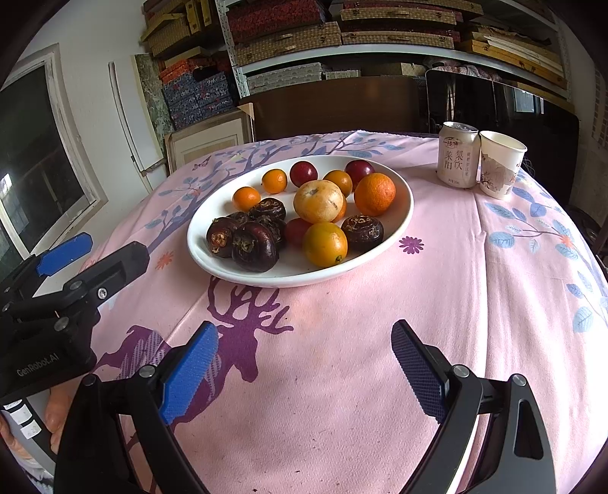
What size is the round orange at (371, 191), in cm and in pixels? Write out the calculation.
True size ~ 4.0 cm
Endpoints: (360, 180), (388, 208)
Size in the image = sqrt((388 - 360)**2 + (208 - 180)**2) = 40 px
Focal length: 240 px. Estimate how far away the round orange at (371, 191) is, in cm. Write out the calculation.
Depth = focal length * true size / size in the image = 240 * 4.0 / 40 = 24.0 cm
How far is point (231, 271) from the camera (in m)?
0.209
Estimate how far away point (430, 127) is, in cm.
81.6
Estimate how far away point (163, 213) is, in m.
0.386
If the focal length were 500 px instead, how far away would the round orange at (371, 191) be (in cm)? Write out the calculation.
Depth = focal length * true size / size in the image = 500 * 4.0 / 40 = 50.0 cm
